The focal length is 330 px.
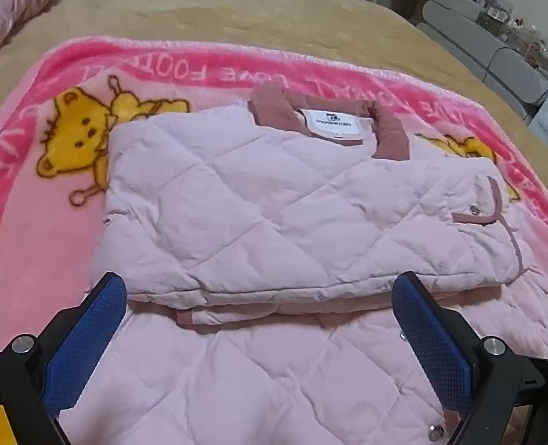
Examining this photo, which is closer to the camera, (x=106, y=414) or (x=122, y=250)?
(x=106, y=414)

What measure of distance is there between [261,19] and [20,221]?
79.0 centimetres

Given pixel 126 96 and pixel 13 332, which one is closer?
pixel 13 332

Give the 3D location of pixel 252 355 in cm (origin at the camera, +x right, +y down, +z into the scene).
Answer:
(-1.5, 10.2, 23.5)

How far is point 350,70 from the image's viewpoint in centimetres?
62.4

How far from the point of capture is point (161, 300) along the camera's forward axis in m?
0.23

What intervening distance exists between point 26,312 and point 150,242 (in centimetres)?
14.9

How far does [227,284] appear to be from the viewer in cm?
22.5

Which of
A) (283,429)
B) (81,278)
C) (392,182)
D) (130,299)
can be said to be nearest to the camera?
(283,429)

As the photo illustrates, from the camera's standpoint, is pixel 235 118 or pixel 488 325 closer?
pixel 488 325

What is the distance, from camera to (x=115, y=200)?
0.25m

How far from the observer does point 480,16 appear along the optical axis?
1.66m

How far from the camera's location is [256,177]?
0.916 ft

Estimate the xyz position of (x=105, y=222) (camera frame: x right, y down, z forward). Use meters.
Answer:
(-0.140, 0.002, 0.248)

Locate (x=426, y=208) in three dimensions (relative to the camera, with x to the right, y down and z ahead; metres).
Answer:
(0.162, -0.012, 0.321)

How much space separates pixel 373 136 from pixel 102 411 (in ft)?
1.52

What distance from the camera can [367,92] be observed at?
0.59 metres

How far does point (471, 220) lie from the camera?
0.33 meters

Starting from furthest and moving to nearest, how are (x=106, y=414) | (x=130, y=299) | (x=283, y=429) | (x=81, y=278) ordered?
(x=81, y=278) → (x=130, y=299) → (x=283, y=429) → (x=106, y=414)

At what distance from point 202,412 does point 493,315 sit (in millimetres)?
310

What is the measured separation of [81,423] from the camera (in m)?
0.16

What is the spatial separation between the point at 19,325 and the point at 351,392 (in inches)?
11.29

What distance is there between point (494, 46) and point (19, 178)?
2.15 meters
